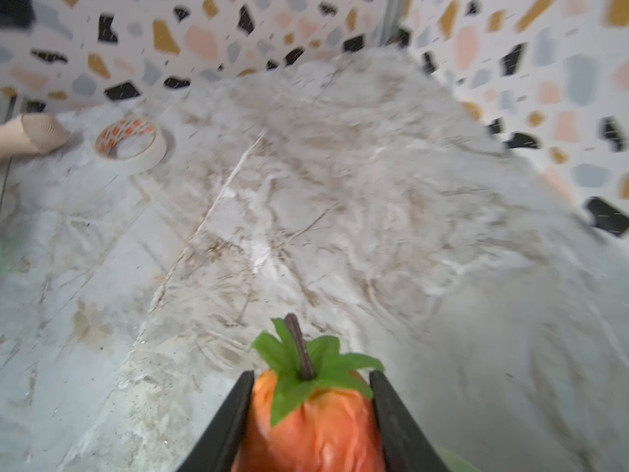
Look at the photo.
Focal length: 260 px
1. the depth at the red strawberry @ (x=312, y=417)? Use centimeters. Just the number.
7.7
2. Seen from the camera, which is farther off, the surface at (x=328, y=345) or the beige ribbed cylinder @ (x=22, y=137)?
beige ribbed cylinder @ (x=22, y=137)
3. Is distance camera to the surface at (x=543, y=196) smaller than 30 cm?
No
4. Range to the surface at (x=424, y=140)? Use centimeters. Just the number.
42.9
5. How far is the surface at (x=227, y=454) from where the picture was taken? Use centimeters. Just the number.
6.4
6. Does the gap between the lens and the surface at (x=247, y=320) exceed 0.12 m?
Yes
